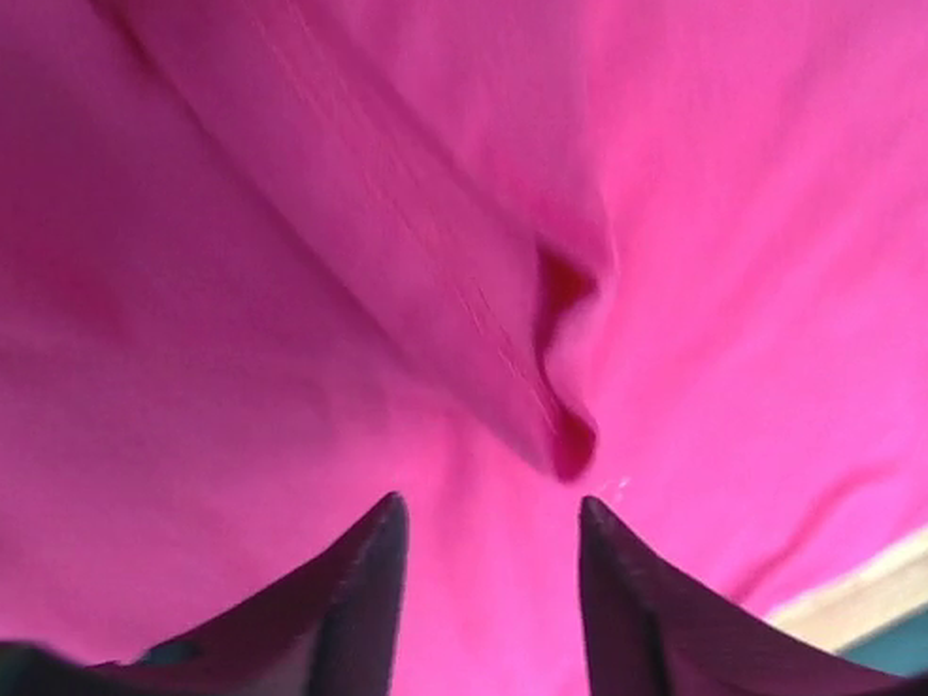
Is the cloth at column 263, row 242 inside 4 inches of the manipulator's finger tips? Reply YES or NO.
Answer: YES
